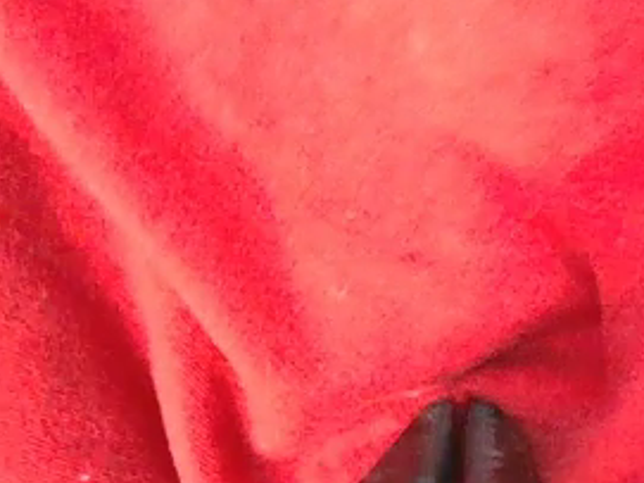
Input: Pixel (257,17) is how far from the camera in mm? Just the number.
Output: 133
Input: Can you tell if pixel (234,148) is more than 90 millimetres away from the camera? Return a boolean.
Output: True
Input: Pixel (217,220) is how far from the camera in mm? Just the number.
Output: 144
